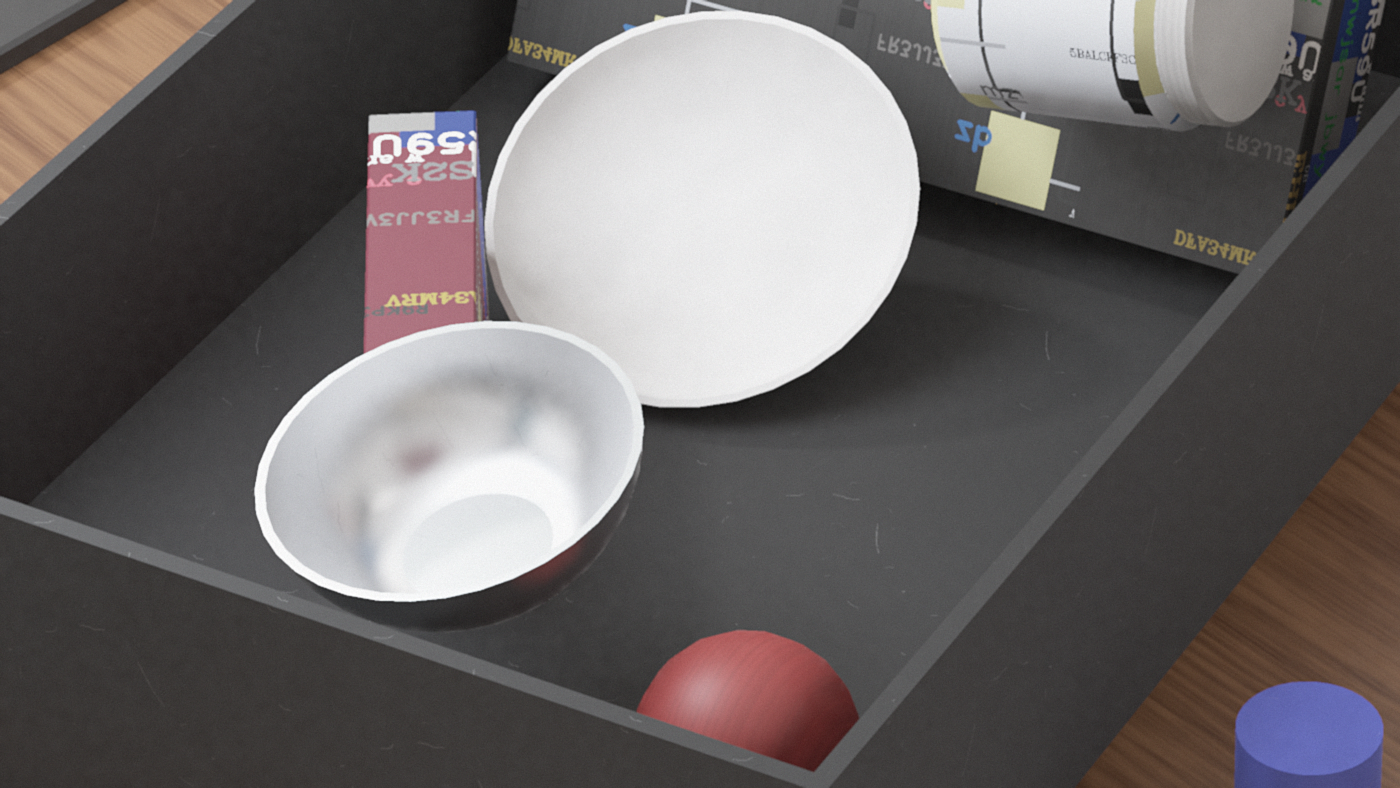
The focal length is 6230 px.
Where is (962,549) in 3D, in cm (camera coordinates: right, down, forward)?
(9.0, 5.3, 214.4)

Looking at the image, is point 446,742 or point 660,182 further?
point 660,182

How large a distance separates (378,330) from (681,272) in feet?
0.614

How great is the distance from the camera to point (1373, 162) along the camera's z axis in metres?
2.132

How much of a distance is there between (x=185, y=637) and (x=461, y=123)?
296 mm

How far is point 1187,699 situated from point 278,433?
0.316 metres

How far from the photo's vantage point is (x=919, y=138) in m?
2.283

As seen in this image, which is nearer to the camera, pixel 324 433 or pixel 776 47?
pixel 324 433

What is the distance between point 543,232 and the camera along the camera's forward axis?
2260 millimetres

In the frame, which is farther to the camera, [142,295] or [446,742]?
[142,295]

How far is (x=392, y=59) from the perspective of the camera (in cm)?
232.6

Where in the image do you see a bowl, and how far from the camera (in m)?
(453,475), 2.069 m

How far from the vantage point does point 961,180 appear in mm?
2277

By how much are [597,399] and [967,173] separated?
0.279m

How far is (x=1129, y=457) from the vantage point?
6.579 ft

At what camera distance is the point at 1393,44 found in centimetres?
236.3

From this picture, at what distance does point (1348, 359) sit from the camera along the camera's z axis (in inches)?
85.22

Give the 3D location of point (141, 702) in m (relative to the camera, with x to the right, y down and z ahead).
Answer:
(-0.179, 0.099, 2.000)
